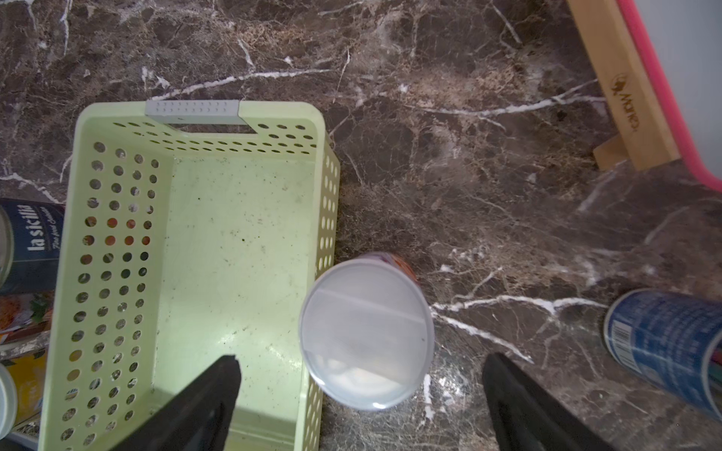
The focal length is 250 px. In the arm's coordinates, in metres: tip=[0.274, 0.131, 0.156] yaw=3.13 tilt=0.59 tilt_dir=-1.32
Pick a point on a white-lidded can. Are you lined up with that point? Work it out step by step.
White-lidded can: pixel (367, 332)
Spot straight below the gripper: (368, 346)
Offset right in the image ≈ -0.001 m
Offset up in the image ≈ 0.006 m
Image right, in the arm's axes = (cos(yaw), sin(yaw)) = (cos(3.13), sin(3.13)) = (-1.000, 0.012)
Image up, in the arm's axes = (-sin(yaw), cos(yaw)) = (-0.012, -1.000)
Move = offset right × image right + offset up × image up = -0.001 × (-1.000, 0.012) + 0.006 × (-0.012, -1.000) = (0.001, -0.006) m
New position = tip + move = (0.274, 0.131) + (0.001, -0.006) = (0.275, 0.125) m
Length of the move = √(0.001² + (-0.006)²) = 0.006 m
Lined up (within 0.02 m)? 0.006 < 0.02, so yes
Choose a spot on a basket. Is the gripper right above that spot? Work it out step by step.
Basket: pixel (117, 273)
Spot straight below the gripper: (368, 346)
Offset right in the image ≈ -0.237 m
Offset up in the image ≈ 0.022 m
Image right, in the arm's axes = (cos(yaw), sin(yaw)) = (cos(3.13), sin(3.13)) = (-1.000, 0.012)
Image up, in the arm's axes = (-sin(yaw), cos(yaw)) = (-0.012, -1.000)
Move = offset right × image right + offset up × image up = -0.237 × (-1.000, 0.012) + 0.022 × (-0.012, -1.000) = (0.237, -0.025) m
New position = tip + move = (0.274, 0.131) + (0.237, -0.025) = (0.511, 0.106) m
Length of the move = √(0.237² + (-0.025)²) = 0.238 m
Lined up (within 0.02 m)? 0.238 ≥ 0.02, so no
